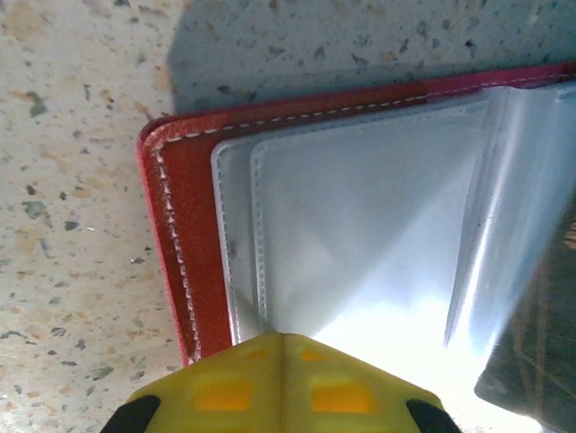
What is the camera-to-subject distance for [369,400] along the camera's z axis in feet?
0.22

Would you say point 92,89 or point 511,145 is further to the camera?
point 511,145

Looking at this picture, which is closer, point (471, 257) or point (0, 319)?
point (0, 319)

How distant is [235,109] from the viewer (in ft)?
0.22

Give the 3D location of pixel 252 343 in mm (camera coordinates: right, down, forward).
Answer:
(-7, 27, 82)

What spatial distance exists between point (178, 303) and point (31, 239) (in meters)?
0.03

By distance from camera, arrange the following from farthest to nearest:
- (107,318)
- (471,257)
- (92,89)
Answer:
(471,257)
(107,318)
(92,89)

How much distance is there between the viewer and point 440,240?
0.10 meters

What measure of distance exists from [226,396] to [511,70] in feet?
0.31

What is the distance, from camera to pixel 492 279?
0.12 m

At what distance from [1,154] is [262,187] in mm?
42

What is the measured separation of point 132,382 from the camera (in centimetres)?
9.1

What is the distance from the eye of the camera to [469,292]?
11.9 centimetres

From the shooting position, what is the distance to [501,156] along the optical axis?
0.10 m

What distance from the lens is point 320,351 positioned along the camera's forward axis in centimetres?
7.9

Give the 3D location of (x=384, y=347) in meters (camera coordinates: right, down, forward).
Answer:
(0.028, 0.038, 0.114)

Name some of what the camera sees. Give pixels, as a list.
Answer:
- black card (559, 313)
